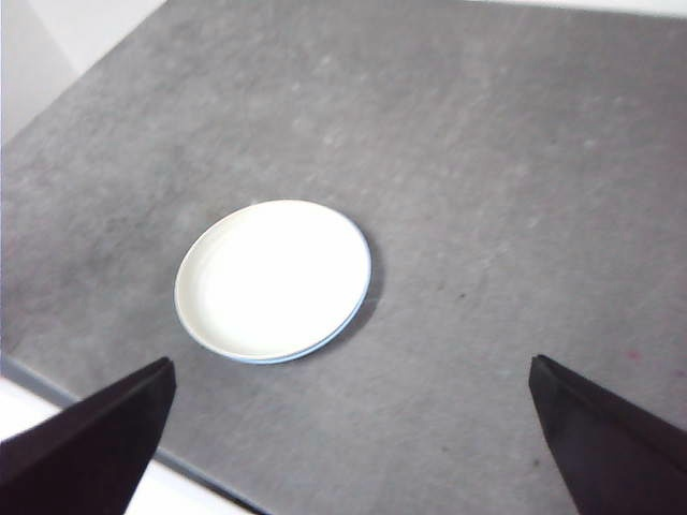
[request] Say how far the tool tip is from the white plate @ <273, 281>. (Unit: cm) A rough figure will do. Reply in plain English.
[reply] The separation between the fingertips and the white plate @ <273, 281> measures 42 centimeters.
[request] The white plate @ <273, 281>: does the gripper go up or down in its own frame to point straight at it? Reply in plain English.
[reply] In the end effector's frame, pointing straight at the white plate @ <273, 281> requires the gripper to move down.
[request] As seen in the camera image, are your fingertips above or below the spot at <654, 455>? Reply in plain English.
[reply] In the camera image, the fingertips are above the spot at <654, 455>.
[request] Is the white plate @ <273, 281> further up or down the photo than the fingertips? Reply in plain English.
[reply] In the photo, the white plate @ <273, 281> appears further up.
